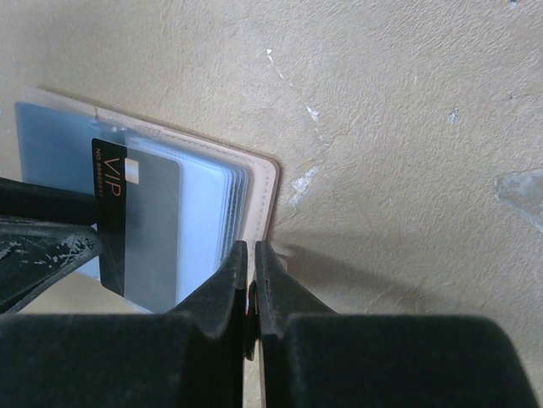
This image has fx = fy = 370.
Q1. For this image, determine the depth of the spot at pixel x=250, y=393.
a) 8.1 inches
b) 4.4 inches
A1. b)

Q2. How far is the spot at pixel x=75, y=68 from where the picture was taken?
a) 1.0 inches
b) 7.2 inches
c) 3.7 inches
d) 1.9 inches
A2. b)

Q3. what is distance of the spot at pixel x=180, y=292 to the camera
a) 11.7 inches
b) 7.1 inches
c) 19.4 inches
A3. b)

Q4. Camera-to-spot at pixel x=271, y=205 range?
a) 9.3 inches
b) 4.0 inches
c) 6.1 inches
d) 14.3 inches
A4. c)

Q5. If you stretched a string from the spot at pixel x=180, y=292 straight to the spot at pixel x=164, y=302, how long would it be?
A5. 0.5 inches

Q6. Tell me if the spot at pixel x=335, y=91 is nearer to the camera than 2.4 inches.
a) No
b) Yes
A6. a)

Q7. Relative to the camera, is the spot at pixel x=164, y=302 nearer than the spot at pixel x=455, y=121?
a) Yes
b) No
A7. b)

